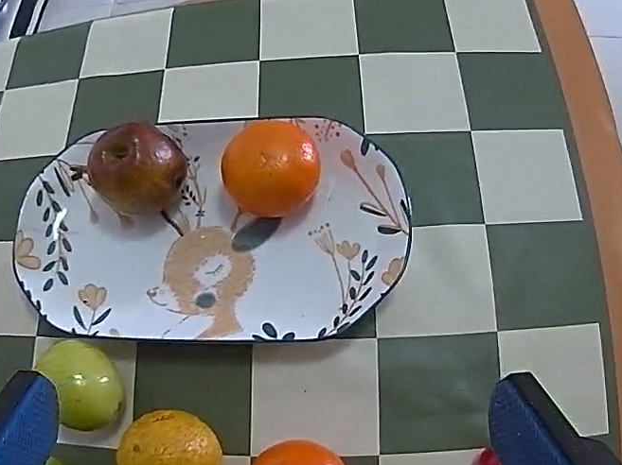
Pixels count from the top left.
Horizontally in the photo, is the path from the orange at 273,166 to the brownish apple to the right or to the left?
Left.
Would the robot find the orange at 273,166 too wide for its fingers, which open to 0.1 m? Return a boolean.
False
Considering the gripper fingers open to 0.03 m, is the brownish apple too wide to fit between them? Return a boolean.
True
